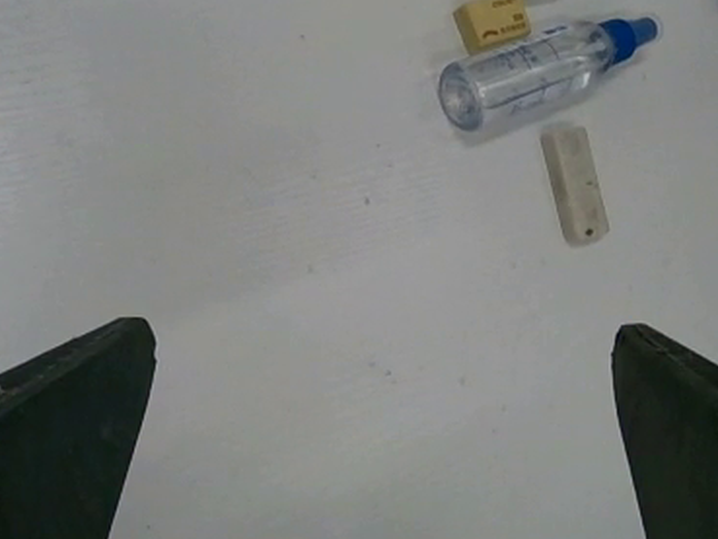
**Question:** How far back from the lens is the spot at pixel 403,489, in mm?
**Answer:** The camera is 316 mm from the spot at pixel 403,489.

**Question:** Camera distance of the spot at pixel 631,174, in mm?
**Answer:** 386 mm.

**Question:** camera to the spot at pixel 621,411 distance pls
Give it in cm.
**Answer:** The camera is 14.2 cm from the spot at pixel 621,411.

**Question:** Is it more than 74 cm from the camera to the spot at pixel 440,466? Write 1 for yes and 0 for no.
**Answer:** 0

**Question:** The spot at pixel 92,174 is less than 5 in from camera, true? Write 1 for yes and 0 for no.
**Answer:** 0

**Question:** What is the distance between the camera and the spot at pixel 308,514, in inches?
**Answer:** Somewhere near 11.8 in.

